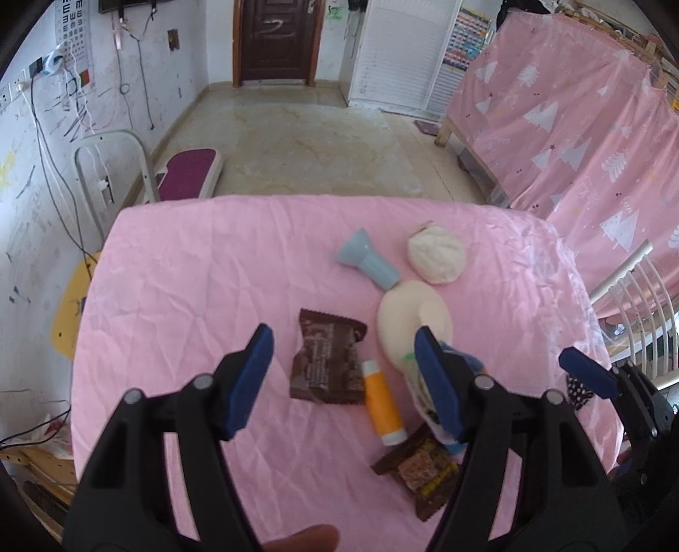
Operator: Could you tell me the width of the brown foil wrapper at <326, 367>?
Robot: 0.038m
Operator: Estimate how far from the lens the pink cloth at <187, 277> is.
Robot: 0.178m
Operator: Which is closer to where the photo was taken from, the brown foil wrapper at <326, 367> or the grey-blue funnel-shaped cup?
Robot: the brown foil wrapper
